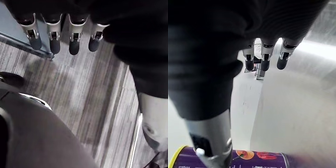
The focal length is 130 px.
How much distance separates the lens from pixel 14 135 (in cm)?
9.2

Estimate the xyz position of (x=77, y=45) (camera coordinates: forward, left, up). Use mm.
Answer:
(168, 9, 51)

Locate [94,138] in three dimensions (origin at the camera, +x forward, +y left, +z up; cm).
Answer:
(73.5, -5.8, -30.4)

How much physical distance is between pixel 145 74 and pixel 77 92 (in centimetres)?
60.0

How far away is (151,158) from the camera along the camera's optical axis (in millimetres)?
944

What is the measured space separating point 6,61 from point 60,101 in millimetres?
308

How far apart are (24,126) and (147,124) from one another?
0.11 meters

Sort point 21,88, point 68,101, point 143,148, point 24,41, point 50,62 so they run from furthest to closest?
point 143,148, point 68,101, point 50,62, point 21,88, point 24,41

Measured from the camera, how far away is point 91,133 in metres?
0.72

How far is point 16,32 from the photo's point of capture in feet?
1.31

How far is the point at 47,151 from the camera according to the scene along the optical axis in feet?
0.29

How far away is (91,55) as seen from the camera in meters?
0.70

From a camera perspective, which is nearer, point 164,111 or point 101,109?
point 164,111

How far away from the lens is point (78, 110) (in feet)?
2.24

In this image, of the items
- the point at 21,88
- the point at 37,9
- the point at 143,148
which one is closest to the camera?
the point at 37,9

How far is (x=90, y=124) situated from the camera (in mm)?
718

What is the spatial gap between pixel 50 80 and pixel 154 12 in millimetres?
583

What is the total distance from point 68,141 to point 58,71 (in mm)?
539

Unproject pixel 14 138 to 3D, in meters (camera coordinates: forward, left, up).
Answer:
(0.091, 0.052, -0.040)

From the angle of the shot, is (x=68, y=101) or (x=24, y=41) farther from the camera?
(x=68, y=101)

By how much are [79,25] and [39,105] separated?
0.308 ft

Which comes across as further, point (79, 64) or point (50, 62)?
point (79, 64)

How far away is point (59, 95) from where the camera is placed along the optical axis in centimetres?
63.1
